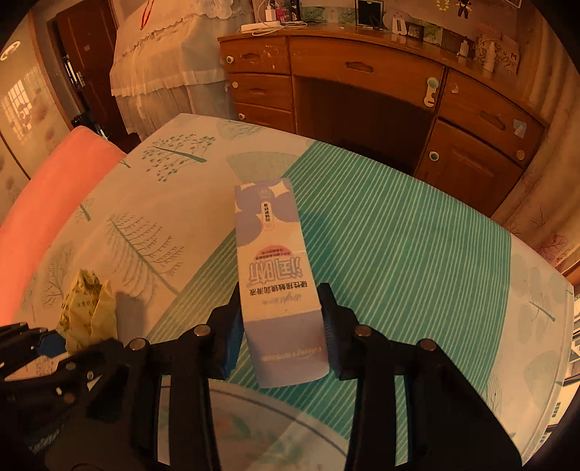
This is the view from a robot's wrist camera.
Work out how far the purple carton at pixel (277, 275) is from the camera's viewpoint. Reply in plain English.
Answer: 101 mm.
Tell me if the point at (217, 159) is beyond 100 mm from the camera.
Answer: yep
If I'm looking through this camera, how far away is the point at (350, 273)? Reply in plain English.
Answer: It's roughly 138 mm from the lens.
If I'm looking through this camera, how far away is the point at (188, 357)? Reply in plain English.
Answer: Roughly 61 mm from the viewpoint.
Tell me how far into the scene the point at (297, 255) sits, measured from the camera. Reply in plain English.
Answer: Depth: 106 mm.
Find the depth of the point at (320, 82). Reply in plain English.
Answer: It's about 617 mm away.
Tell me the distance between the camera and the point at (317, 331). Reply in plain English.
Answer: That's 89 mm.
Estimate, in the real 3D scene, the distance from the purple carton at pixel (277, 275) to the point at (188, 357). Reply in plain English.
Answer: About 54 mm.
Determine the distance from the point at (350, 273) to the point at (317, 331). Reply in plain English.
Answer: Straight line: 59 mm.
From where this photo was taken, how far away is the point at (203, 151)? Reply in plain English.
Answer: I'd estimate 233 mm.
